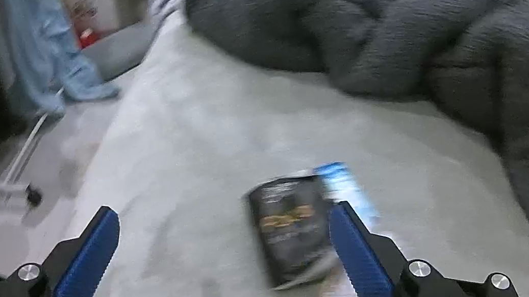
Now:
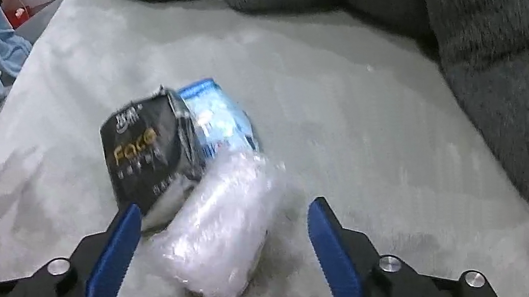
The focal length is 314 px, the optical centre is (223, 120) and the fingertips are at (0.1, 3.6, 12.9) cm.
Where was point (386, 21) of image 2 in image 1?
[466, 117]
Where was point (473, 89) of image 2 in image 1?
[528, 185]
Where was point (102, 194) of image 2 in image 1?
[241, 253]
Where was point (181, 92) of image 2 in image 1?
[316, 171]
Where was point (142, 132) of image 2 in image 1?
[292, 207]
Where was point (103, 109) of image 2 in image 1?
[232, 171]
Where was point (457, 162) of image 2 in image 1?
[511, 244]
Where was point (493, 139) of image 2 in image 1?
out of view
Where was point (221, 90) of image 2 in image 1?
[350, 174]
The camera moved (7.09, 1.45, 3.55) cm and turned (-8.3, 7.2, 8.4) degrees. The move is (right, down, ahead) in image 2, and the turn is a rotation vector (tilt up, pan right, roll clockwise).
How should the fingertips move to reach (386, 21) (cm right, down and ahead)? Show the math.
In image 1: (466, 117)
Lens distortion: too large to triangulate
Depth ≈ 27.3 cm
Right of the camera ≈ 16.4 cm
Down from the camera ≈ -10.0 cm
From the fingertips = (right, down, depth) - fingertips = (16.4, -10.0, 27.3) - (0.1, 3.6, 12.9) = (16.3, -13.6, 14.4) cm
Would closing now pinch that exact spot? no
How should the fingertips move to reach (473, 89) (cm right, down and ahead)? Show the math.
In image 1: (528, 185)
Lens distortion: too large to triangulate
Depth ≈ 18.7 cm
Right of the camera ≈ 19.5 cm
Down from the camera ≈ -2.4 cm
From the fingertips = (right, down, depth) - fingertips = (19.5, -2.4, 18.7) - (0.1, 3.6, 12.9) = (19.4, -6.0, 5.8) cm
Would closing now pinch that exact spot? no
